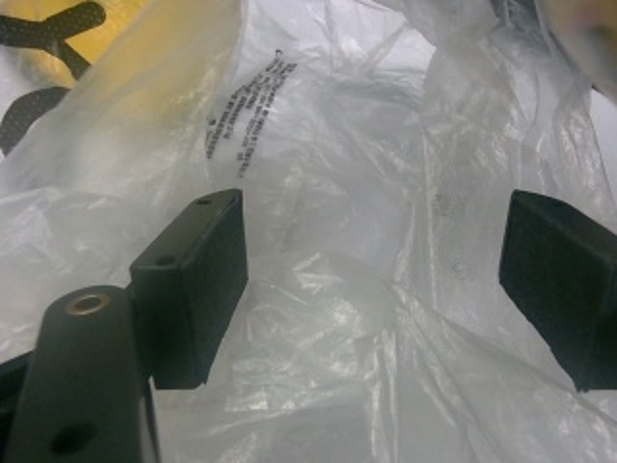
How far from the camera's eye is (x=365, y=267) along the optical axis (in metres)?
0.192

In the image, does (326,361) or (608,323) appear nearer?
(608,323)

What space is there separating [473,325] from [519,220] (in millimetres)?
109

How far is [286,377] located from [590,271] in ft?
0.378

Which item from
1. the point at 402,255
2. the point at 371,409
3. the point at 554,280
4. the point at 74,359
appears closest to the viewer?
the point at 74,359

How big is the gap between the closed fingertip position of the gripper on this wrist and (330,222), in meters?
0.098

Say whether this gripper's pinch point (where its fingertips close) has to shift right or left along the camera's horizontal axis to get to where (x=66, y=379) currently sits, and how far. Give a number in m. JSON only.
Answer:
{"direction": "left", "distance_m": 0.047}

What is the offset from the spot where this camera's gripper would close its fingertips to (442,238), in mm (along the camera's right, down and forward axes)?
(54, 8, 103)

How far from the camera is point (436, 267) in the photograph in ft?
0.664

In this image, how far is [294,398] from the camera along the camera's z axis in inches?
6.06

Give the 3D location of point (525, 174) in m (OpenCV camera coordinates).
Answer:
(0.126, -0.033, 0.231)

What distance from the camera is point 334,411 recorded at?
6.04 inches

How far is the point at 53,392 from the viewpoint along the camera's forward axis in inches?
2.23

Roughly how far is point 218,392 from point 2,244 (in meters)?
0.102

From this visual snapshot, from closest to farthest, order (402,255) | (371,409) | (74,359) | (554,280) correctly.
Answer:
(74,359) → (554,280) → (371,409) → (402,255)

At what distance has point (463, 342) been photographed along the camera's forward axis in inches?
6.84

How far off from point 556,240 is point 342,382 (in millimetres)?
103

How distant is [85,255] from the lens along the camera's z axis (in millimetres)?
172

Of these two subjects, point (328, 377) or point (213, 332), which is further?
point (328, 377)

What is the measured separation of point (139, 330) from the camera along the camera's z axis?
0.243ft

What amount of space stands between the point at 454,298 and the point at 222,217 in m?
0.139

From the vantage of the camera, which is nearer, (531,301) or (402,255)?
(531,301)

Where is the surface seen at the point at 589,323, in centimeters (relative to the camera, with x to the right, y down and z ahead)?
(5.2, 1.7, 7.3)

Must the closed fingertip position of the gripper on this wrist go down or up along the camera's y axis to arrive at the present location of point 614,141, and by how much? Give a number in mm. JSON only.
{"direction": "up", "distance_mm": 63}

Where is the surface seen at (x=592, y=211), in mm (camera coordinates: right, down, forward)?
(167, -12, 231)

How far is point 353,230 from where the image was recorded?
0.206m
